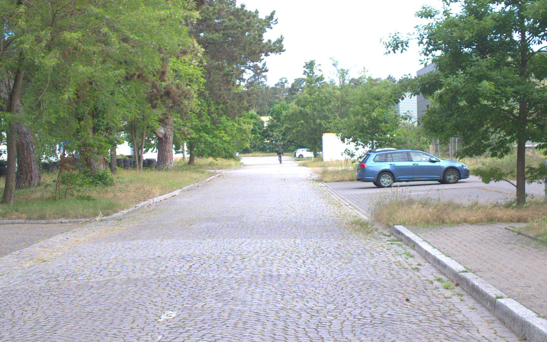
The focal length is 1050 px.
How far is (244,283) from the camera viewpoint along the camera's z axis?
39.1 ft

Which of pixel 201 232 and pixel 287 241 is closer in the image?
pixel 287 241

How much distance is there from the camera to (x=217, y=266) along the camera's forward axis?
13760mm

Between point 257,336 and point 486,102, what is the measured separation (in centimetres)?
1251

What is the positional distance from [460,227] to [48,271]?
7.76m

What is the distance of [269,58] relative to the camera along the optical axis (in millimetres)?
62100

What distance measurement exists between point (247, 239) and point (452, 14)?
18.0 feet

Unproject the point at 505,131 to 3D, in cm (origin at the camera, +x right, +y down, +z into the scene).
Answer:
(496, -84, 2252)

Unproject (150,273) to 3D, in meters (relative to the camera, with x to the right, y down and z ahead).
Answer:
(-1.54, 1.28, 13.22)

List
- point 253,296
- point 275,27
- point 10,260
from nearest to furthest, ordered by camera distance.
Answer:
point 253,296, point 10,260, point 275,27

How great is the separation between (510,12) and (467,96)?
1915 millimetres

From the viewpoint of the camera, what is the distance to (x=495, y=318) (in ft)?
32.9

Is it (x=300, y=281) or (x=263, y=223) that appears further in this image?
(x=263, y=223)

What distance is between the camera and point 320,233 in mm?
19091

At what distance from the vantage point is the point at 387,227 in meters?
21.3

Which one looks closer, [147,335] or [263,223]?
[147,335]

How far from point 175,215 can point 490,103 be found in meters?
8.21

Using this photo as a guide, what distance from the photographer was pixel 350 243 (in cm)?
1705

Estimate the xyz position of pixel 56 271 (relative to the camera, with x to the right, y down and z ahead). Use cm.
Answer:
(-287, 132, 1391)

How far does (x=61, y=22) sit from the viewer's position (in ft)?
74.5

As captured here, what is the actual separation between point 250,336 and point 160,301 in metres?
2.32

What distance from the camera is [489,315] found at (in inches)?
403

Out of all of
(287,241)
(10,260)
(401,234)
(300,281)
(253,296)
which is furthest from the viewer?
(401,234)
